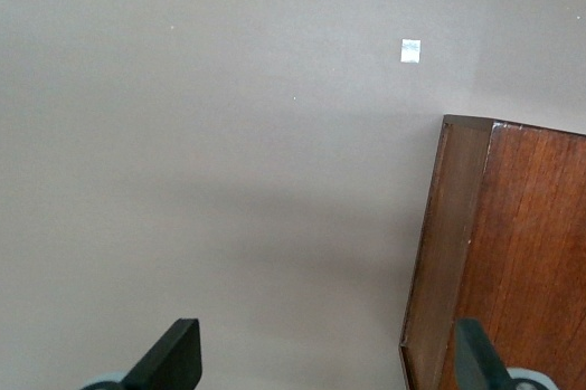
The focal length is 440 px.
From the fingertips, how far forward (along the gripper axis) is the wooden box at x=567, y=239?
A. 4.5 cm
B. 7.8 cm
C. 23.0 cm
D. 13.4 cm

C

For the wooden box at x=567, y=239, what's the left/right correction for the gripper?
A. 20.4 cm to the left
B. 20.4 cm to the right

B

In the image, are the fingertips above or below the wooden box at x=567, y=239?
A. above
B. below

B

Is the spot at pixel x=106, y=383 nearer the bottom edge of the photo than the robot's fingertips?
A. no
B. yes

B

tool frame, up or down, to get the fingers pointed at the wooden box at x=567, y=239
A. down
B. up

A

